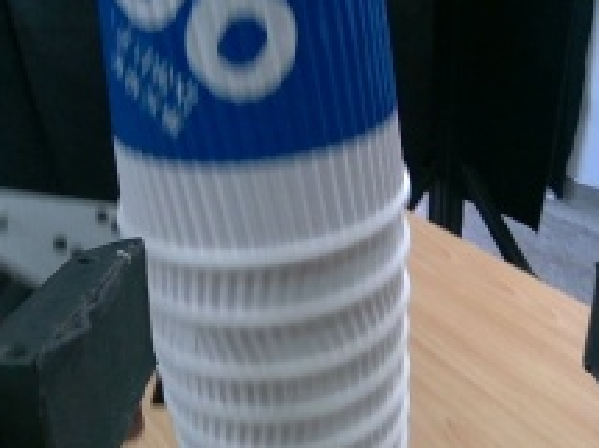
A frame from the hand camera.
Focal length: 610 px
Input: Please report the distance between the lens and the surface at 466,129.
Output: 164.7 centimeters
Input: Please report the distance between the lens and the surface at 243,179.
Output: 13.1 centimeters
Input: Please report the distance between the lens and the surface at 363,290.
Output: 14.8 centimeters
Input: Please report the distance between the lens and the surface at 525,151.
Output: 154.7 centimeters
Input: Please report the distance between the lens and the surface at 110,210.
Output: 21.8 centimeters
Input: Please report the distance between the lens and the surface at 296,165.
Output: 13.1 centimeters
